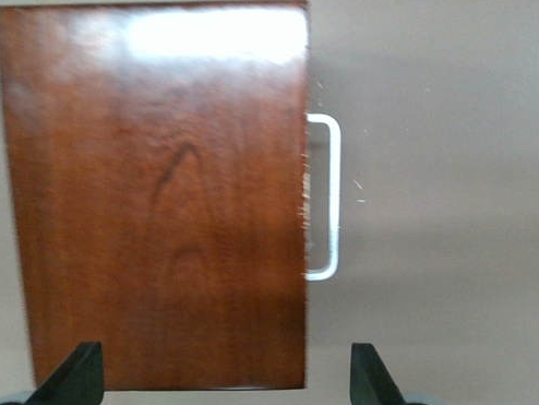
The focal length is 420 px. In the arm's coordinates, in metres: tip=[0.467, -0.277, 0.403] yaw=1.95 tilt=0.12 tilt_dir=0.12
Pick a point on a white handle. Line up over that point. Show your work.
White handle: at (327, 271)
Spot straight below the gripper: (249, 218)
Gap right in the image ≈ 0.075 m
Gap up in the image ≈ -0.071 m
Image right, in the arm's axes = (cos(yaw), sin(yaw)) = (cos(1.95), sin(1.95)) = (-0.370, 0.929)
Image up, in the arm's axes = (-sin(yaw), cos(yaw)) = (-0.929, -0.370)
Move = gap right * image right + gap up * image up = 0.075 * (-0.370, 0.929) + (-0.071) * (-0.929, -0.370) = (0.038, 0.096) m
Target = tip + move = (0.467, -0.277) + (0.038, 0.096) = (0.505, -0.181) m
Length of the move = sqrt(0.038^2 + 0.096^2) = 0.103 m
Lined up already (within 0.02 m)? 0.103 >= 0.02, so no
